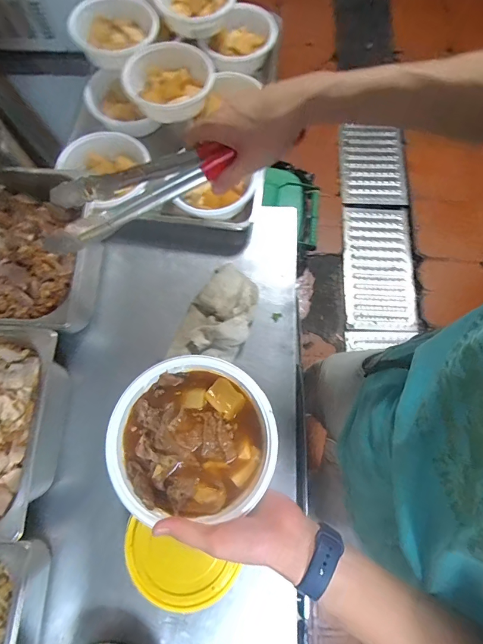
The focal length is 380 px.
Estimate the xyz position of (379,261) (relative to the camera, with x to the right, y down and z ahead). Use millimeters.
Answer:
(605, -264, 1639)

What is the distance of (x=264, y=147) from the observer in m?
0.372

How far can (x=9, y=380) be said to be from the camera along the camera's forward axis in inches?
21.99

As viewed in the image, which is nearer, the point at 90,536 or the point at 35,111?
the point at 90,536

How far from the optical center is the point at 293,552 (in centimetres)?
33.5

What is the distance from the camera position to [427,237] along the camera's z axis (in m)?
1.656

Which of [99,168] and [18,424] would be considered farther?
[99,168]

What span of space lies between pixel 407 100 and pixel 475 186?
1553 millimetres

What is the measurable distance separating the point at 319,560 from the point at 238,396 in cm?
16.7

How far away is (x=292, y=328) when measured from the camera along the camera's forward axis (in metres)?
0.687

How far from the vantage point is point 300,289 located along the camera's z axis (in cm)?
154.2

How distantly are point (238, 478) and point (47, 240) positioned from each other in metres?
0.491

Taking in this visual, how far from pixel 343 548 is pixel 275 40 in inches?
38.83

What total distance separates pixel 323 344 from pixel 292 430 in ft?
2.931

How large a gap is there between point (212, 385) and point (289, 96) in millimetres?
292

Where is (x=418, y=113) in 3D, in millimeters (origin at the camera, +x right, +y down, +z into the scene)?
(174, -204, 368)

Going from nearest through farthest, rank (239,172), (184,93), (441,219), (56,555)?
(239,172)
(56,555)
(184,93)
(441,219)

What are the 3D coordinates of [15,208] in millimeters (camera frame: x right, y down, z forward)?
(-381, -191, 633)

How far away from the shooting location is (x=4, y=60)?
0.897 meters

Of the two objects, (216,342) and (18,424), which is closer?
(18,424)

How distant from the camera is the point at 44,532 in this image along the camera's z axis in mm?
592

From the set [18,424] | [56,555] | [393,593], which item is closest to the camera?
[393,593]

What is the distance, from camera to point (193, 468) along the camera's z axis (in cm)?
39.1
